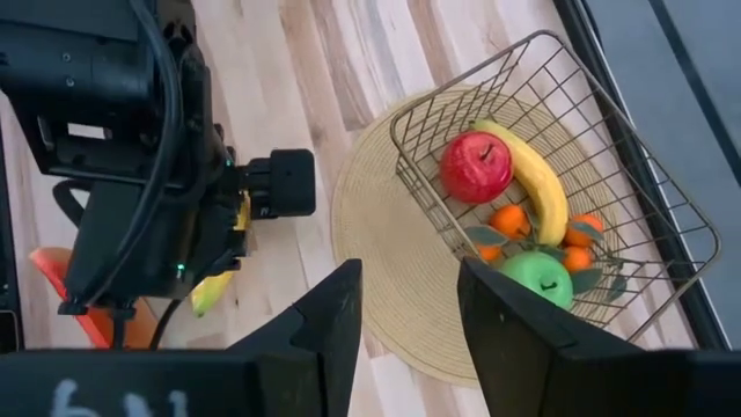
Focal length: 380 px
the depth at the red apple at pixel (476, 166)?
[A] 40cm
[B] 19cm
[C] 9cm
[D] 85cm
Answer: [A] 40cm
Do you know how wide the red apple at pixel (476, 166) is?
[A] 5cm
[B] 8cm
[C] 12cm
Answer: [B] 8cm
Depth reading at the green apple at pixel (535, 278)?
[A] 39cm
[B] 26cm
Answer: [A] 39cm
I want to know how far the red apple at pixel (476, 166) is from the green apple at pixel (535, 278).
[A] 13cm
[B] 9cm
Answer: [A] 13cm
